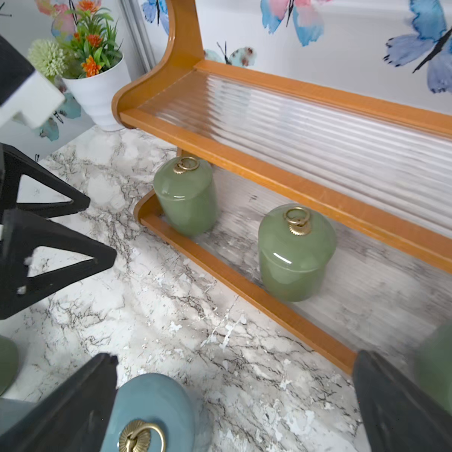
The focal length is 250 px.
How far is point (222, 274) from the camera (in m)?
0.306
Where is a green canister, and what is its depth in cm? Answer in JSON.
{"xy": [296, 236], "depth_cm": 23.3}
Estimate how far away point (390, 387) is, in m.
0.075
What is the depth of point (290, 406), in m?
0.243
